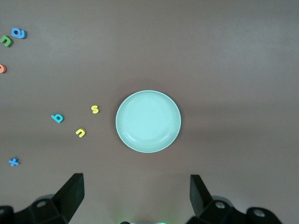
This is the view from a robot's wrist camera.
[request] What's the along-axis gap between the gripper tips and the green plate seen at <148, 121>, in millimetres? Just the number.
[reply] 410
[request] pointing line of jaws within 30 mm of the green plate seen at <148, 121>
Yes or no?
[reply] yes
